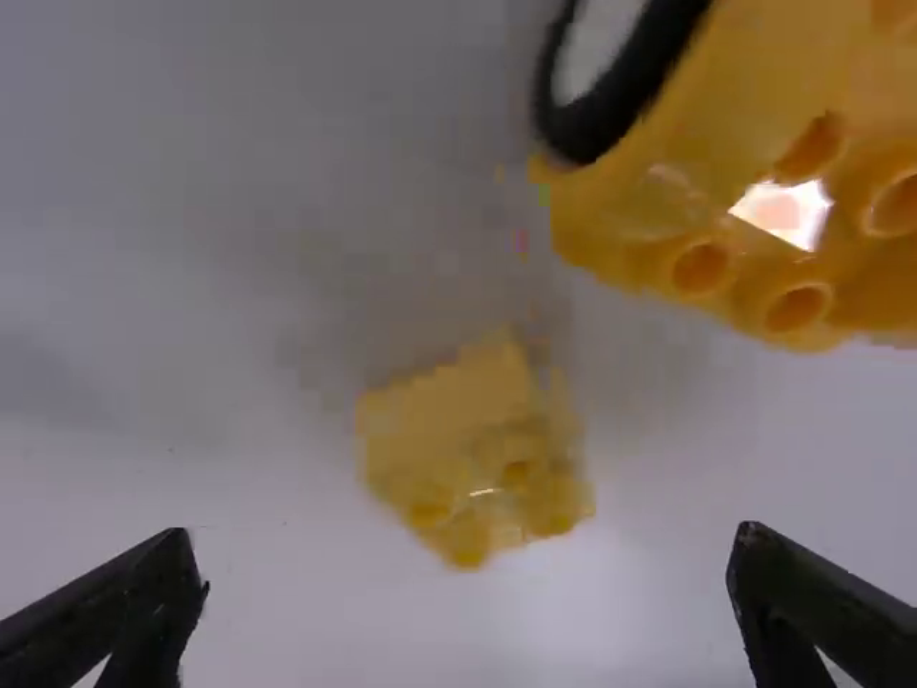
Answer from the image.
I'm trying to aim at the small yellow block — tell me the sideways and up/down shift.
Translate 0.0 in to the right and 0.6 in up.
